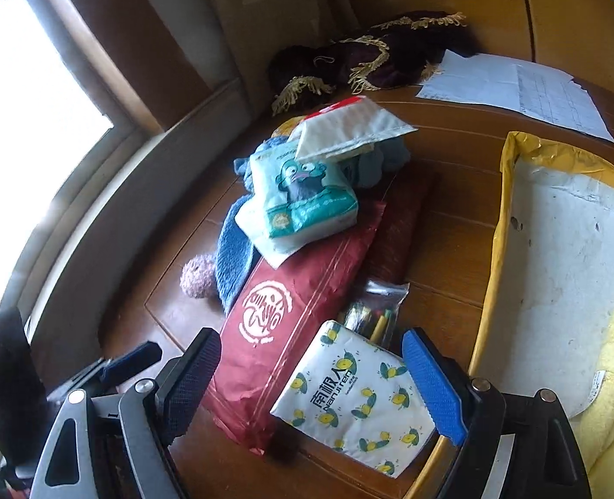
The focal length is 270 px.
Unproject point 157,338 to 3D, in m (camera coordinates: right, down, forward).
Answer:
(-0.150, 0.088, 0.225)

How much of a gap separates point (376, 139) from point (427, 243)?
0.082 meters

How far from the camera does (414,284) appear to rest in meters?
0.162

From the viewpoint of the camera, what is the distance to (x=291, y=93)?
14.78 inches

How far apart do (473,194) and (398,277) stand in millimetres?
100

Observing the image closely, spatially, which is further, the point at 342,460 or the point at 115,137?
the point at 115,137

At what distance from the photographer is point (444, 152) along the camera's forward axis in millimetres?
220

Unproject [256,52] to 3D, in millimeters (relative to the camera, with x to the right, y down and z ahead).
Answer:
(-86, -337, 357)

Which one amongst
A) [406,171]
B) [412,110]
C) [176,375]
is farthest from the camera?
[412,110]

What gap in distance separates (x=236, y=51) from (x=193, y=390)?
46.7 cm

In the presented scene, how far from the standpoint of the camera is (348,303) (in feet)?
0.481

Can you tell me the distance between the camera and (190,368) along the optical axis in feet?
0.265

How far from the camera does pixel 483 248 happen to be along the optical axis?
154 millimetres

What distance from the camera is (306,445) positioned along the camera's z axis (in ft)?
0.419

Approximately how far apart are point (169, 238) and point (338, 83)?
35.6cm

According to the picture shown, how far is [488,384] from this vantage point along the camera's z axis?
2.56 inches

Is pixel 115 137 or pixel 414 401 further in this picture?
pixel 115 137

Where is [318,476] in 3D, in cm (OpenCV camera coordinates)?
(0.6, 13.2, 11.3)

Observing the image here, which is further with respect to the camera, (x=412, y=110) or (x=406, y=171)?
(x=412, y=110)

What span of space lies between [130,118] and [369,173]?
42.5cm

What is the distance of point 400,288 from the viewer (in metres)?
0.139

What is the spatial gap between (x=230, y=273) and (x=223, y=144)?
1.009 ft

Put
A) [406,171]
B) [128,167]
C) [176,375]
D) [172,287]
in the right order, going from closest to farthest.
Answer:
[176,375] < [406,171] < [172,287] < [128,167]
